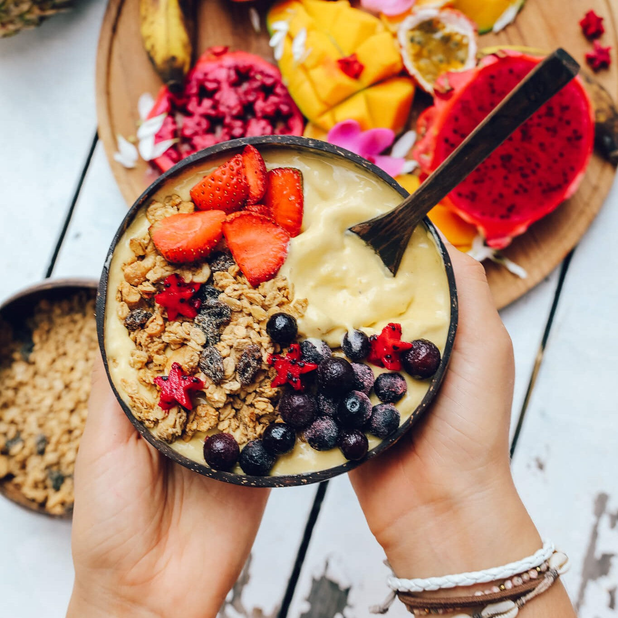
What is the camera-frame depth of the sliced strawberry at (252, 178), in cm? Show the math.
Opposite edges: (249, 144), (257, 203)
Actual size across the line of sight: about 2.3 cm
Size in the image = sqrt((257 - 249)^2 + (203 - 144)^2) = 60 px
Focal length: about 1110 px
Depth = focal length * actual size / size in the image = 1110 * 2.3 / 60 = 42.5 cm
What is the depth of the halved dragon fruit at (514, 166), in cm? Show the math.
Opposite edges: (444, 201), (578, 79)
Actual size across the line of sight: about 8.5 cm
Size in the image = sqrt((578 - 444)^2 + (201 - 79)^2) = 181 px
Depth = focal length * actual size / size in the image = 1110 * 8.5 / 181 = 52.1 cm
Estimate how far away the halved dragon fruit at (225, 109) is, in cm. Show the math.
Opposite edges: (150, 163), (304, 122)
Actual size across the line of sight: about 7.7 cm
Size in the image = sqrt((304 - 150)^2 + (163 - 122)^2) = 159 px
Depth = focal length * actual size / size in the image = 1110 * 7.7 / 159 = 53.8 cm
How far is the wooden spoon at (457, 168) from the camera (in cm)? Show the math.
Opposite edges: (373, 250), (573, 57)
Actual size across the line of sight: about 10.2 cm
Size in the image = sqrt((573 - 373)^2 + (250 - 57)^2) = 278 px
Depth = focal length * actual size / size in the image = 1110 * 10.2 / 278 = 40.7 cm
